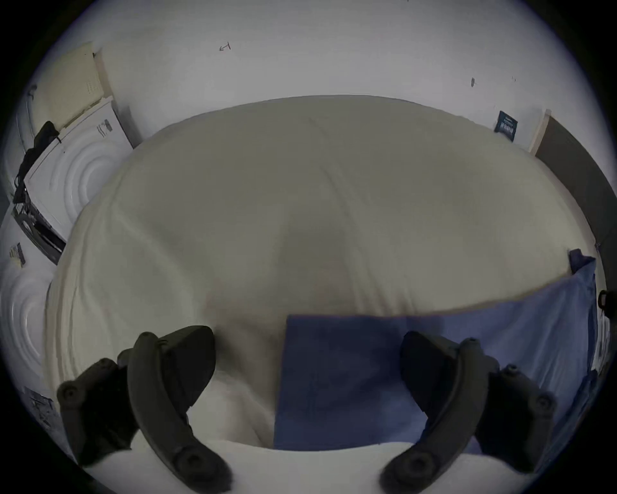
Prompt: Which of the surface at (318, 339) and the surface at (456, 180) is at the front, depth-wise?
Response: surface at (318, 339)

Prompt: Which is closer: the surface at (303, 97), the surface at (380, 260)?
Response: surface at (380, 260)

Prompt: Could you figure out which of the surface at (225, 321) and the surface at (431, 110) is farther away?
Response: surface at (431, 110)

Prompt: Distance of the surface at (463, 176) from the lens, in centimetres? Leave out the unit.
Response: 17.4

Prompt: Tell me the distance between the surface at (225, 321) and the surface at (463, 176). Report lengths in centimetres. Leave out the unit.
Response: 30.5

